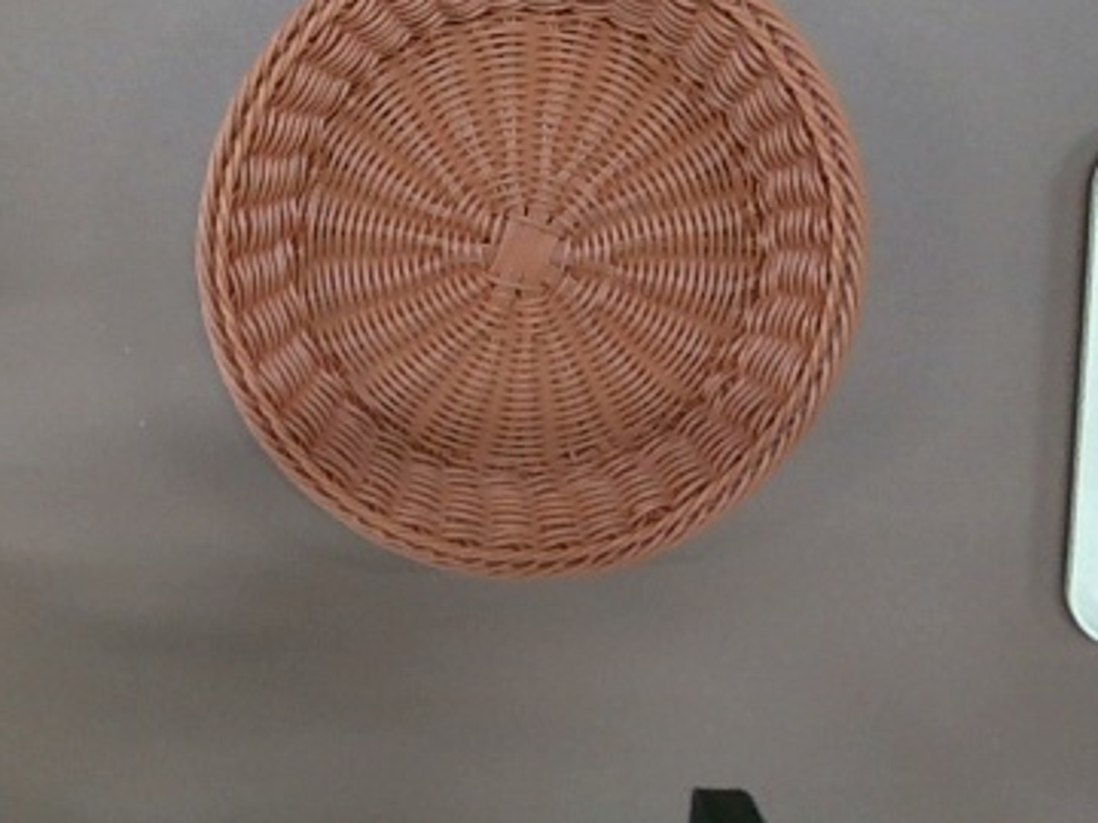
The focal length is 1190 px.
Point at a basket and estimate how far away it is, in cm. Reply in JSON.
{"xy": [535, 205], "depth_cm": 55.7}
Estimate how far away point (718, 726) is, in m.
0.63
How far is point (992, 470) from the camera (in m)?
0.59
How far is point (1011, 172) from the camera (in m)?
0.56
